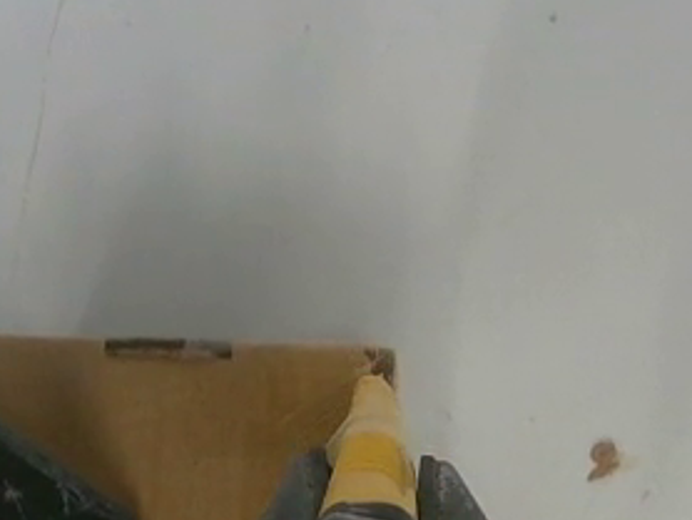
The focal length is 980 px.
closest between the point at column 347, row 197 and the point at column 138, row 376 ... the point at column 138, row 376
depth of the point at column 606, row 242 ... 28.4 centimetres
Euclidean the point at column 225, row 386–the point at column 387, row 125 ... 11.4 centimetres
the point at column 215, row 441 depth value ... 21.7 centimetres
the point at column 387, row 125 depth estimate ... 30.3 centimetres
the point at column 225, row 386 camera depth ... 22.2 centimetres
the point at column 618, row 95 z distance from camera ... 30.1 centimetres
